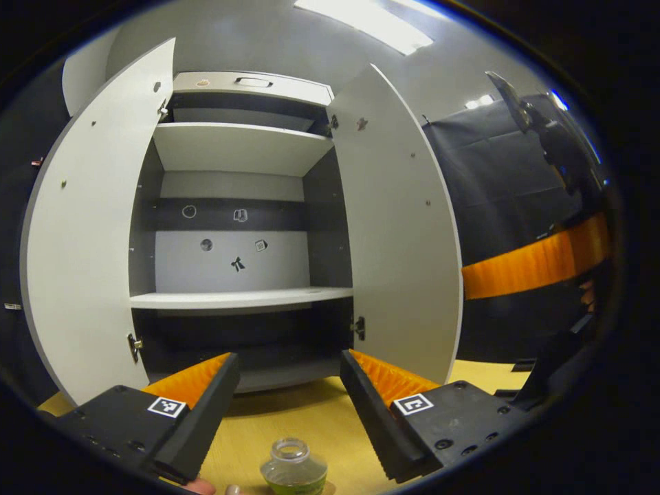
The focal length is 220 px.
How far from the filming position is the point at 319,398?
47.7 cm

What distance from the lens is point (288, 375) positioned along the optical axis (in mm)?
418

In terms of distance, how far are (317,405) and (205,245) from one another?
62.0 cm

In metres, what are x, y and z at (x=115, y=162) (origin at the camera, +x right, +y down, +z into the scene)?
(-0.310, -0.153, 0.184)

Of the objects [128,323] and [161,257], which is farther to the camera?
[161,257]

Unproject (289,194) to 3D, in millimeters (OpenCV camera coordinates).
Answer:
(-141, -213, 752)

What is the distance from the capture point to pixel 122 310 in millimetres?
220

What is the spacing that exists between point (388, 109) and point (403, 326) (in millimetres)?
469

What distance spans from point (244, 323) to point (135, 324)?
35.4 cm

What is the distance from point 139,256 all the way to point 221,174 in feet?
1.376

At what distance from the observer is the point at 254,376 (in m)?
0.400

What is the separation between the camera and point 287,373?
0.428 m

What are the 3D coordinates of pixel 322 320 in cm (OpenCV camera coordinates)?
(-1.5, 24.7, 62.3)

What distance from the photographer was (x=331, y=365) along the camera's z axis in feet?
1.547

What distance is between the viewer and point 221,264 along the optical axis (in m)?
0.603

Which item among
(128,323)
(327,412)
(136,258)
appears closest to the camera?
(128,323)

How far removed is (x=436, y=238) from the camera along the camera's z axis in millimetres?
310

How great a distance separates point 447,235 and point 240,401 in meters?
0.647

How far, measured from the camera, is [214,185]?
24.42 inches

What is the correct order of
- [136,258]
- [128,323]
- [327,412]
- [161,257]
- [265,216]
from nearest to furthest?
[128,323], [136,258], [327,412], [161,257], [265,216]

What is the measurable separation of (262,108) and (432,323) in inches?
29.87

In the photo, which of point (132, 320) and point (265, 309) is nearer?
point (132, 320)

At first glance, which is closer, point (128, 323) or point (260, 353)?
point (128, 323)
